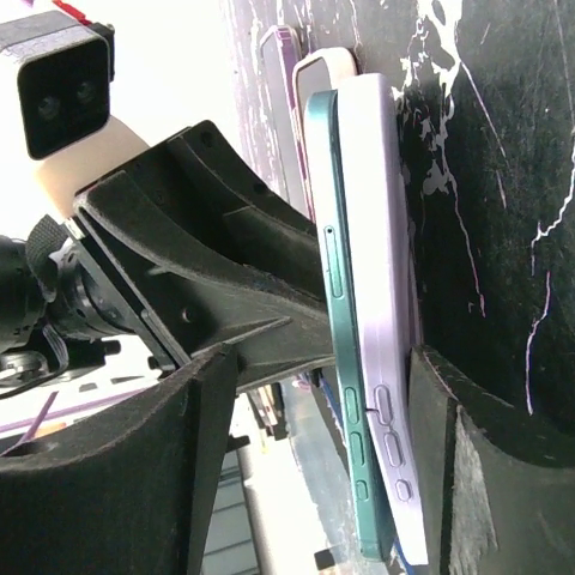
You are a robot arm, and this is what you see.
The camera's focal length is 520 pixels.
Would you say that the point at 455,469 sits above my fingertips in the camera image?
no
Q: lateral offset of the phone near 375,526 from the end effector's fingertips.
right: 1.6 centimeters
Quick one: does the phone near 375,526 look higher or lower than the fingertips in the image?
lower
